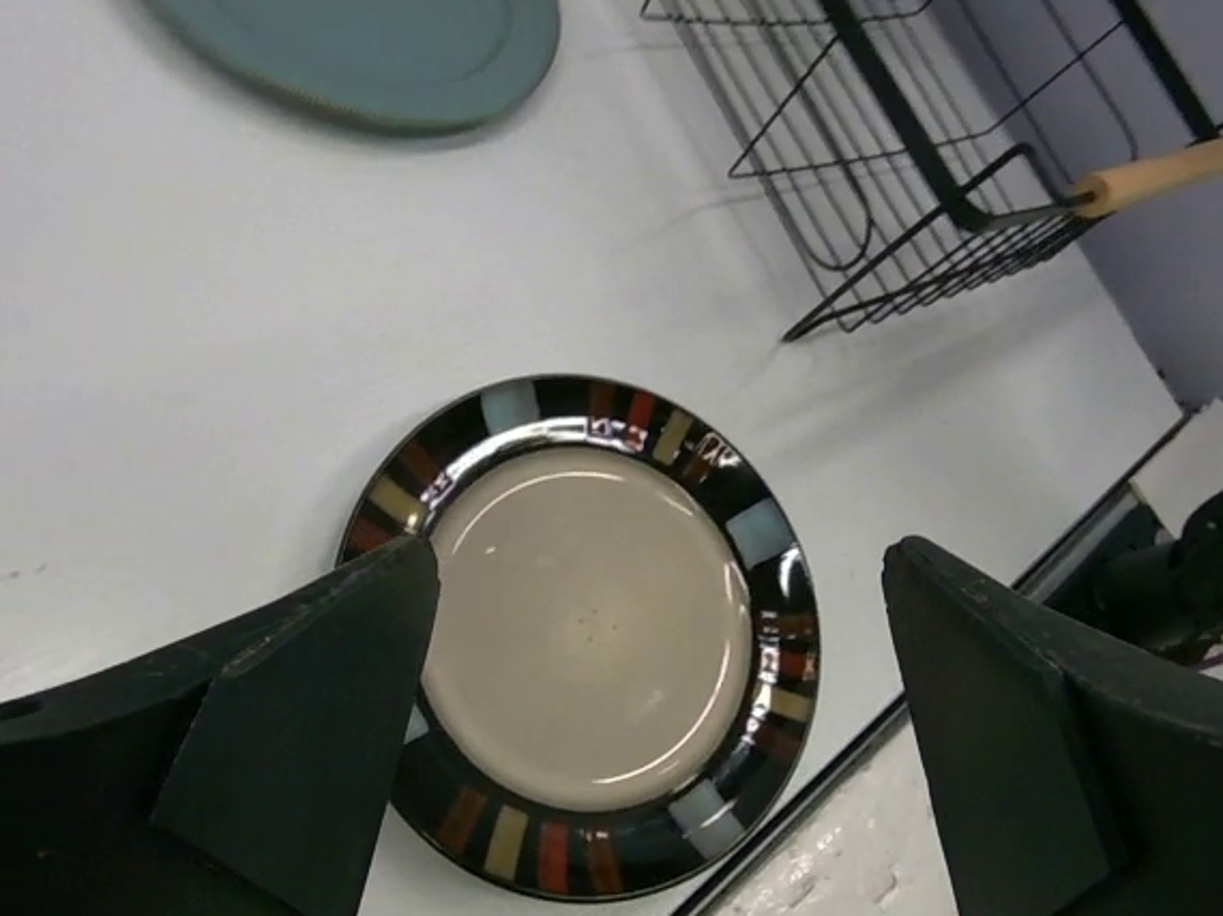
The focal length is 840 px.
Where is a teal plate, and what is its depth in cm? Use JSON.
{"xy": [382, 28], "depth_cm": 43.0}
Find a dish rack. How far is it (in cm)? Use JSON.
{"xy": [912, 142], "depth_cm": 37.7}
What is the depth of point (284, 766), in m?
0.094
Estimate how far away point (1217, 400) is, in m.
0.735
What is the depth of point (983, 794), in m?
0.102
